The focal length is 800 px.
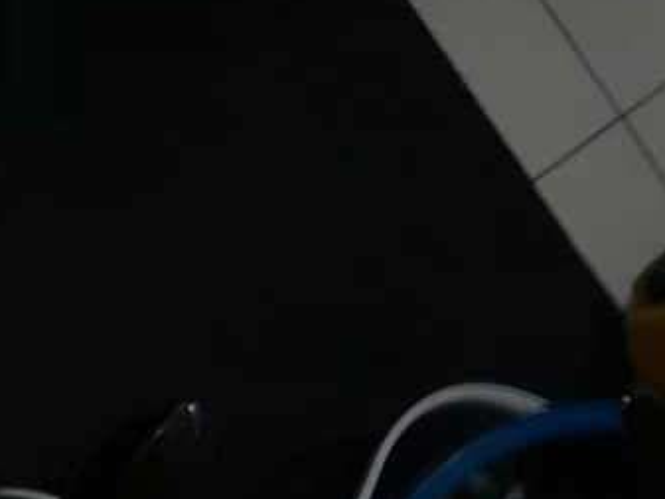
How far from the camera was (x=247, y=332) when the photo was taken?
594 mm

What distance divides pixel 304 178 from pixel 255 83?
8.3 cm

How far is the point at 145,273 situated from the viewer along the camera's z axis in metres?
0.587

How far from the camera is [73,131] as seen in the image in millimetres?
591

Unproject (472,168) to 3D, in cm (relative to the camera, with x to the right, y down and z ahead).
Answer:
(11.5, -6.6, 66.0)

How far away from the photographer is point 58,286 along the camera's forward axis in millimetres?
571

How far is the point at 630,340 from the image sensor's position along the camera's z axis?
65.2 cm

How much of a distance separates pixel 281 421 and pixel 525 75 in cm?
35.9

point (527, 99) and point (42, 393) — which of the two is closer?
point (42, 393)

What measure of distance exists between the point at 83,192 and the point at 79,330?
0.332 feet

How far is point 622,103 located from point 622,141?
3.5 centimetres

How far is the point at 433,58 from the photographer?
67.0cm

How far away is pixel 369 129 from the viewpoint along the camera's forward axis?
0.645 meters

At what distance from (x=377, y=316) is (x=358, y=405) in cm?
7.0

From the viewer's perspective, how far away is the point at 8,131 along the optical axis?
22.83 inches

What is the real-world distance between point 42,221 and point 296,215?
0.186 meters

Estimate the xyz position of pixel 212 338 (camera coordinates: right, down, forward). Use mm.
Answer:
(-89, 66, 588)

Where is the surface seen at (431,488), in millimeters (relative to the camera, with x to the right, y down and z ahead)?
(42, 101, 331)

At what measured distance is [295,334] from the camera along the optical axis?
601 mm
